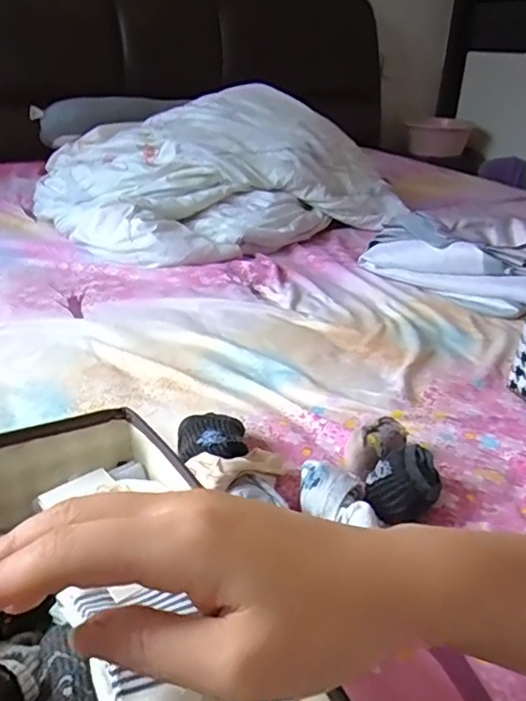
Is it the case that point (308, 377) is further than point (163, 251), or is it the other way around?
point (163, 251)

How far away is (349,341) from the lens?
0.83m

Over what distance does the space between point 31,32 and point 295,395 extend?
1965 mm

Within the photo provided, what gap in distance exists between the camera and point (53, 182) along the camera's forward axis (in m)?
1.33

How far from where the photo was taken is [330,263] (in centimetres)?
113.5

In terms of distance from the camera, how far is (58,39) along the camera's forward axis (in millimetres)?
2051

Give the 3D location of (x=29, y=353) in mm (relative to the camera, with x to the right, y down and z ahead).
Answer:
(-322, 5, 775)

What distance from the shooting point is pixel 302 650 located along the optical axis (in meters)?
0.17

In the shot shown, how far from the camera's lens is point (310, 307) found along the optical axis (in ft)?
3.07

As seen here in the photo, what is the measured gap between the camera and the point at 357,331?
33.68 inches

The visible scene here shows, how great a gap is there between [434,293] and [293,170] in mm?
500

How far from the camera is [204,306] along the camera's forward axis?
91.4 cm

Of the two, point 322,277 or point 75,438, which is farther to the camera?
point 322,277

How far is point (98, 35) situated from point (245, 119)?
109.1 cm

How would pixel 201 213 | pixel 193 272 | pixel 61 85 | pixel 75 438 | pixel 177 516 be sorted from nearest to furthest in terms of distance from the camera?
pixel 177 516
pixel 75 438
pixel 193 272
pixel 201 213
pixel 61 85

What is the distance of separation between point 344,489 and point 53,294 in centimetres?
68.6

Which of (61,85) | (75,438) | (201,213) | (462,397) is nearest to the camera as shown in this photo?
(75,438)

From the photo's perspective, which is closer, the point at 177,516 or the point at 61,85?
the point at 177,516

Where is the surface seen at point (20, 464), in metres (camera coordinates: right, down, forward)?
(-0.154, 0.072, 0.356)

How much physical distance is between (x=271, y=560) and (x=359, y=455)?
370 mm

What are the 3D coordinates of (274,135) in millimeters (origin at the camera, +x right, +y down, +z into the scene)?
(28, -530, 1381)

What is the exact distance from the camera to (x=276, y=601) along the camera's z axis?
6.89 inches

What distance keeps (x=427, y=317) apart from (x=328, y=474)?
0.49 meters
